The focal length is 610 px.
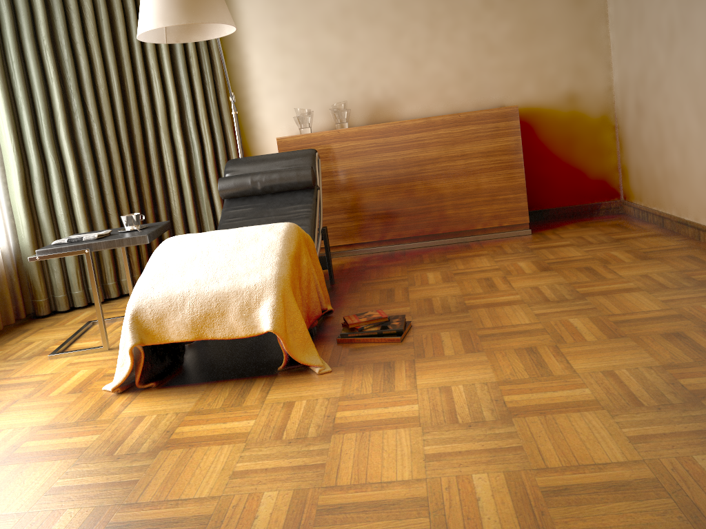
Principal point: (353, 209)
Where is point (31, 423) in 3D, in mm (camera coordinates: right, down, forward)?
(-1138, 756, 2154)

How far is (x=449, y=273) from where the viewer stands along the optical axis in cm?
346

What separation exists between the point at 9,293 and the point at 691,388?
3.49 m

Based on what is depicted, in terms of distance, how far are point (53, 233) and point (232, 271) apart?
1.94m

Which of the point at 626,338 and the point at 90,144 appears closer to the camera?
the point at 626,338

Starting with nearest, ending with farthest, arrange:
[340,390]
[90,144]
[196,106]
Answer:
[340,390], [90,144], [196,106]

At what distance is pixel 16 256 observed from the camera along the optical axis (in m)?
3.64

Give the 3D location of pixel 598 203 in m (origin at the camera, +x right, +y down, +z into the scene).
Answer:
(1.85, -0.05, 4.59)

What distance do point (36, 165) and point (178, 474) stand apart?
2.60m

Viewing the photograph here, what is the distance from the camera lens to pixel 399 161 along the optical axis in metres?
4.22

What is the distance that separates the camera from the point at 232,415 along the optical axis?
200cm

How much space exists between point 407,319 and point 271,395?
0.83 m

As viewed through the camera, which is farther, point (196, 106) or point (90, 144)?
point (196, 106)

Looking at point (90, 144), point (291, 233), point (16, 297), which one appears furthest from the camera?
point (90, 144)

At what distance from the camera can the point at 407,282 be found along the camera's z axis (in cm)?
340

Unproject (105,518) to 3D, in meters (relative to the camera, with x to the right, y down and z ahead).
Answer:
(-0.61, 0.77, 1.51)

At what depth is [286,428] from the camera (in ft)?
6.11

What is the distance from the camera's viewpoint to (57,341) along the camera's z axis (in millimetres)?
3153

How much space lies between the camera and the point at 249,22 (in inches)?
181

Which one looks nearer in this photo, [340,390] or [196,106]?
[340,390]

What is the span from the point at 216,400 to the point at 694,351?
1.62 metres

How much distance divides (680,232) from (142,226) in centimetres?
312

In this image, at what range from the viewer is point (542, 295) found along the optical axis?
2828 millimetres
